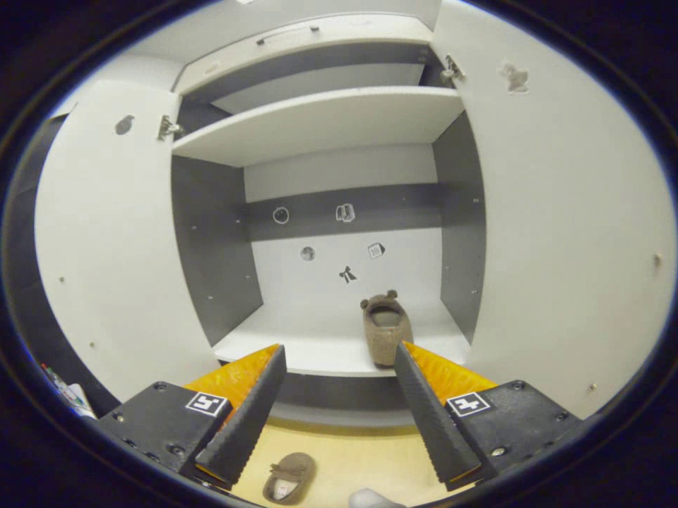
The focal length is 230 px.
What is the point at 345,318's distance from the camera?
0.516 metres

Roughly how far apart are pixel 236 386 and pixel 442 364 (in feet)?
0.361

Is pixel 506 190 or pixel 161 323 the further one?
pixel 161 323

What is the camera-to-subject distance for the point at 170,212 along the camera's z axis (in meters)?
0.289

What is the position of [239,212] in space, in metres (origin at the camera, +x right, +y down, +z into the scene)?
(-0.255, -0.124, 0.535)

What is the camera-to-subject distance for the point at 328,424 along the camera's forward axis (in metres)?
0.357

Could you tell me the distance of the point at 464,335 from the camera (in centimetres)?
36.3

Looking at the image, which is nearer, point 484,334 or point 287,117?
point 484,334

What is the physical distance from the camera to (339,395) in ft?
1.484

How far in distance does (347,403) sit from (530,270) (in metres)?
0.496

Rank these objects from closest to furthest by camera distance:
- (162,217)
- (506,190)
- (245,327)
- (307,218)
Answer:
(506,190) < (162,217) < (245,327) < (307,218)

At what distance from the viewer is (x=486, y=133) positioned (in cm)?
18.5

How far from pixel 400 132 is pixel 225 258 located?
485 mm

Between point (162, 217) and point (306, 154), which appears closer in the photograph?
point (162, 217)

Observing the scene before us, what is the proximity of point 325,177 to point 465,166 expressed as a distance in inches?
13.74

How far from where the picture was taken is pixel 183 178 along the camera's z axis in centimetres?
31.8

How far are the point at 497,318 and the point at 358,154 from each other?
0.506 metres

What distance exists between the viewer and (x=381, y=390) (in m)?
0.456

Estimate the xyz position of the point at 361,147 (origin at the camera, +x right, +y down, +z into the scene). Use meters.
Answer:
(0.056, -0.309, 0.514)

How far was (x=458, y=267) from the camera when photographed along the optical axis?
417 millimetres

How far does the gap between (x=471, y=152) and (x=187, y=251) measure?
506 mm

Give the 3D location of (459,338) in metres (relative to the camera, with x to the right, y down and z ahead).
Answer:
(0.232, 0.183, 0.362)

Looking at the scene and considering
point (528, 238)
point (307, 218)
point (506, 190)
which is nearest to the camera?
point (528, 238)
